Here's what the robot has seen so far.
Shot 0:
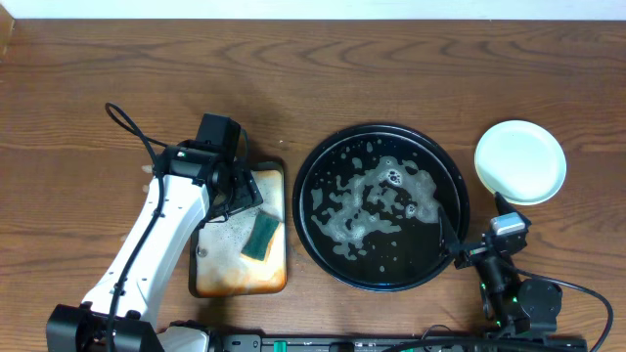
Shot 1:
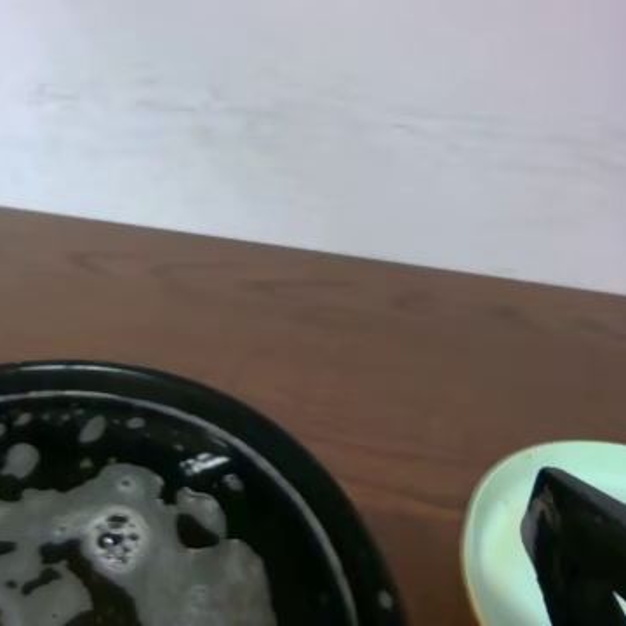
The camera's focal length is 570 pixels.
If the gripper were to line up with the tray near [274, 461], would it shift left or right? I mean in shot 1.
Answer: Right, no doubt.
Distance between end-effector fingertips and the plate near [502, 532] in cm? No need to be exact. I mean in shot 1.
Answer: roughly 24 cm
